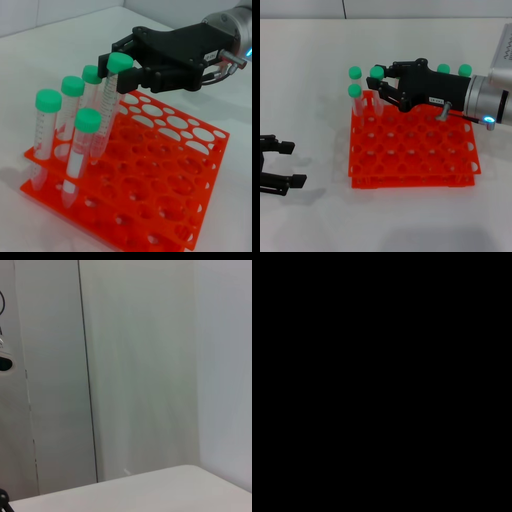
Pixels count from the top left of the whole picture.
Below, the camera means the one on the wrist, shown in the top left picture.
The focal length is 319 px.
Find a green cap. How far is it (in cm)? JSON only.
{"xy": [119, 62], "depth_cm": 27.3}
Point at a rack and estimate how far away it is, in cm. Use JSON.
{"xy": [219, 138], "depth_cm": 40.3}
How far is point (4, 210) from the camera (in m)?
0.298
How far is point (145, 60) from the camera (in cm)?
30.9
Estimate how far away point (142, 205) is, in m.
0.278
